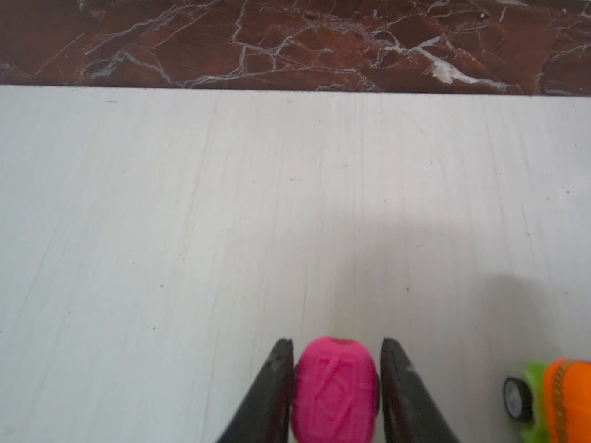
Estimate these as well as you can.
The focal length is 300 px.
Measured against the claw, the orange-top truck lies right.
